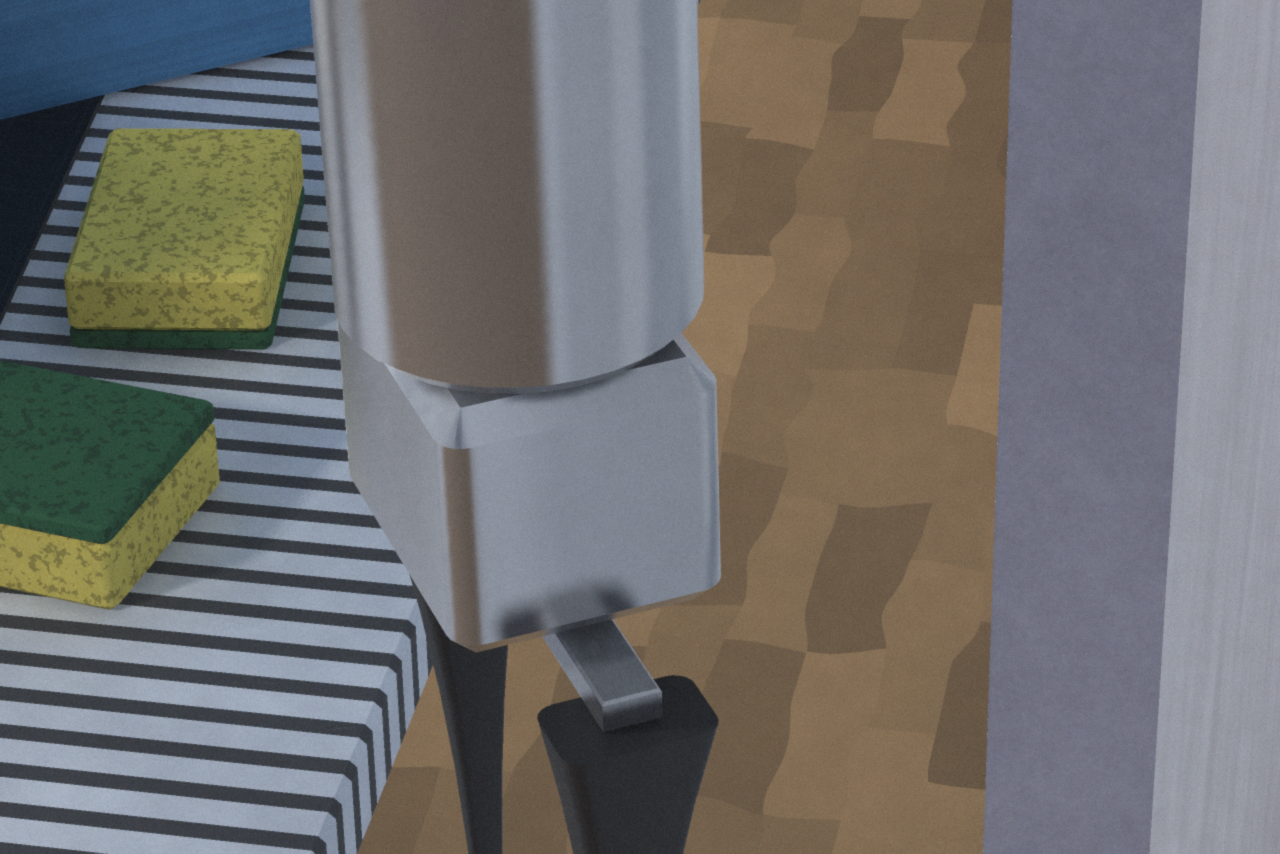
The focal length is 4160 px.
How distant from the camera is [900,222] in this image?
2901 millimetres

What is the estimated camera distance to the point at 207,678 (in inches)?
42.95

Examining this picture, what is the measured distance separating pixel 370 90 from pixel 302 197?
0.679 meters

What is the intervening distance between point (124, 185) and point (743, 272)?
1.600m

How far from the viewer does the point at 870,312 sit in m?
2.799

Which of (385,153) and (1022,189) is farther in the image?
(385,153)

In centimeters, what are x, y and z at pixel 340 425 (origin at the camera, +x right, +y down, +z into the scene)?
(-8.6, 0.0, 119.4)

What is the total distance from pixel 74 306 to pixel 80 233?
28mm

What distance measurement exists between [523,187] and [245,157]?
2.176 feet

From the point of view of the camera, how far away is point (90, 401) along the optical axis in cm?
115.5

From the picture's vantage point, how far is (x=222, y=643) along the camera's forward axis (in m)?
1.104

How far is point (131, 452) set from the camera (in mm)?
1132

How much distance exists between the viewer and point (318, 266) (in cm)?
127.1

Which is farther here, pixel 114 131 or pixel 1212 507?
pixel 114 131

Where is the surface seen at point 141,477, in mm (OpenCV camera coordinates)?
(-134, 14, 1122)

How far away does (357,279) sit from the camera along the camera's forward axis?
64.6 centimetres

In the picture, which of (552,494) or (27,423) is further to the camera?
(27,423)

